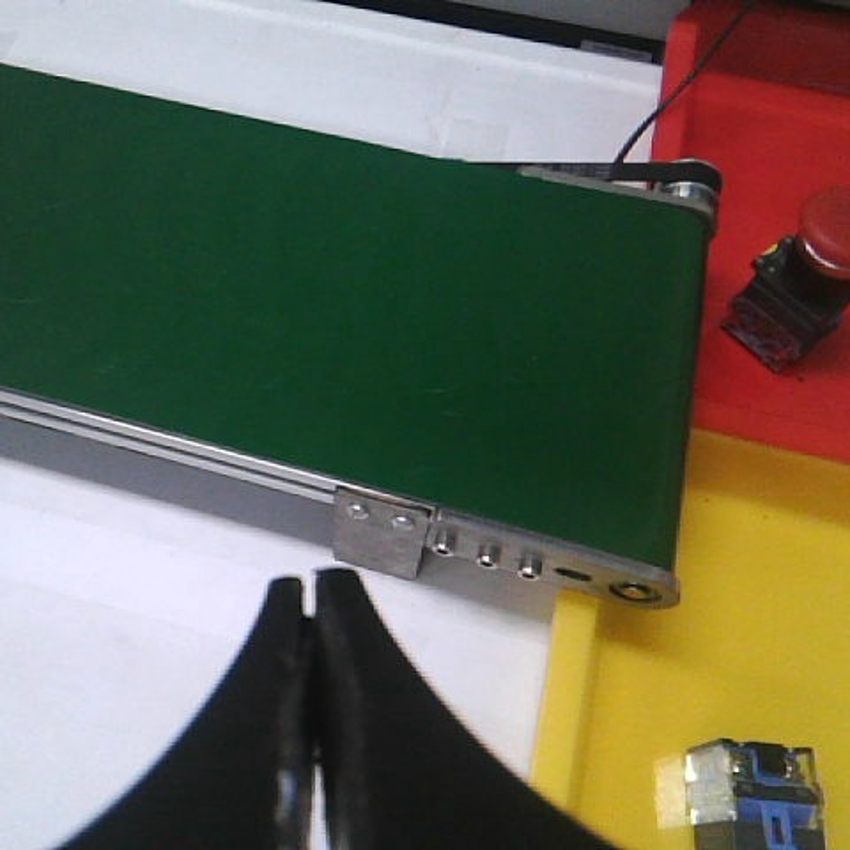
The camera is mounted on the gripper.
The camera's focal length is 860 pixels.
(1) Where's the yellow tray at 765,654 relative to the claw, left or right?
Solution: Right.
(2) Is the red tray at 781,110 to your left, gripper-wise? Return a boolean.
Solution: False
(3) What's the camera depth reading for the red tray at 781,110? Measure in centimeters. Roughly is fine.
Solution: Approximately 45 centimeters.
(4) how far forward along the tool axis is the yellow tray at 765,654 relative to the finger tips
Measure in centimeters. Roughly is fine.
Solution: Approximately 17 centimeters.
